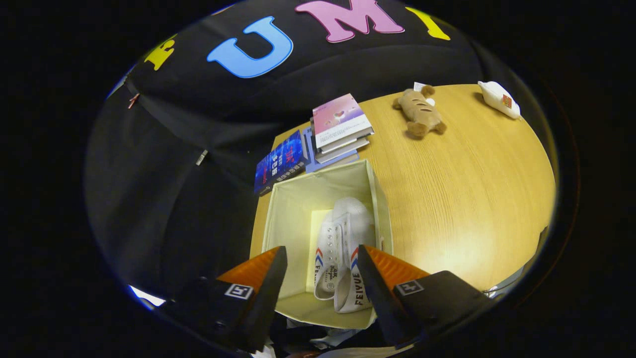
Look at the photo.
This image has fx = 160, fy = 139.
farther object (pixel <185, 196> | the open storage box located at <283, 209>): Pixel <185, 196>
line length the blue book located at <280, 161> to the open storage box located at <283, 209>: 29.3 cm
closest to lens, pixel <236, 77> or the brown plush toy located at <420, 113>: The brown plush toy located at <420, 113>
